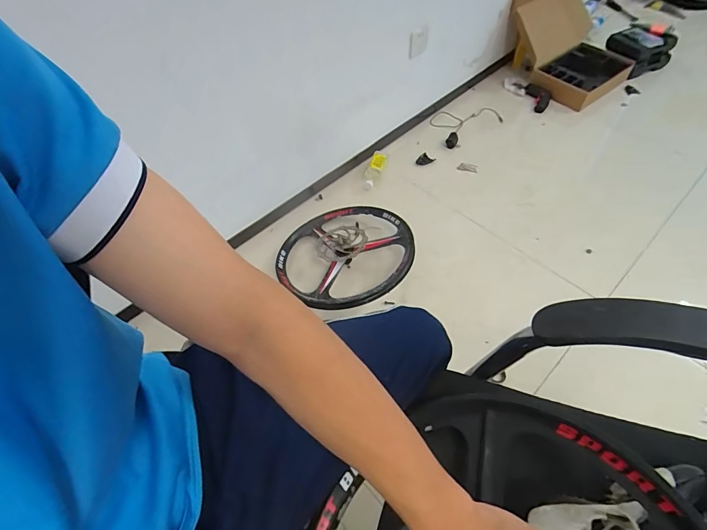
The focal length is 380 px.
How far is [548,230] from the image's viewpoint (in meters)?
1.23

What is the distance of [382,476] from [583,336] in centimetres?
22.7

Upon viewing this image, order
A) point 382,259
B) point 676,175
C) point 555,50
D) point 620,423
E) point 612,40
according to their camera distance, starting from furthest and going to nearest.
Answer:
point 555,50
point 612,40
point 676,175
point 382,259
point 620,423

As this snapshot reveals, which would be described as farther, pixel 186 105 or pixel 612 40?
pixel 612 40

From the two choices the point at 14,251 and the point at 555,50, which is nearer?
the point at 14,251

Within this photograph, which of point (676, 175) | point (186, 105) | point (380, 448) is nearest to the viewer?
point (380, 448)

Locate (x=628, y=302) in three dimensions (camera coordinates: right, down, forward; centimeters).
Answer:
(25.7, 3.5, 35.6)

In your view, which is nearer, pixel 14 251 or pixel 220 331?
pixel 14 251

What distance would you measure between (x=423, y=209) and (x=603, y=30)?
1516 millimetres

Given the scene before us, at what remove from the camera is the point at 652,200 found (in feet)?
4.65

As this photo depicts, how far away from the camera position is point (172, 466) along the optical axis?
38.3cm

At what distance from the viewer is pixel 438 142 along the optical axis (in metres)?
1.53

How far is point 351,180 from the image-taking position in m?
1.44

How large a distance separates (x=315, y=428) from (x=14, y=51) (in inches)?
11.39

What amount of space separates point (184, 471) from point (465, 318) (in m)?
0.83

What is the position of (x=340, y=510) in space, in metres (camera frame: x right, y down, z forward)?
(-0.016, 0.307, 0.477)

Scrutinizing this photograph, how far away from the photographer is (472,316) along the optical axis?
1061 mm

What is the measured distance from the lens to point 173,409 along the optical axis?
1.333ft

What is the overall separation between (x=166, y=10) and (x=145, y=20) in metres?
0.06

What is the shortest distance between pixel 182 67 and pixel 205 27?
133mm

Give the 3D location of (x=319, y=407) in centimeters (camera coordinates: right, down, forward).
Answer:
(-2.5, 10.4, 27.8)

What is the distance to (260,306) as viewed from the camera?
26.1cm

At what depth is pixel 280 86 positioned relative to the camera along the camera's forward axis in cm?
70.4
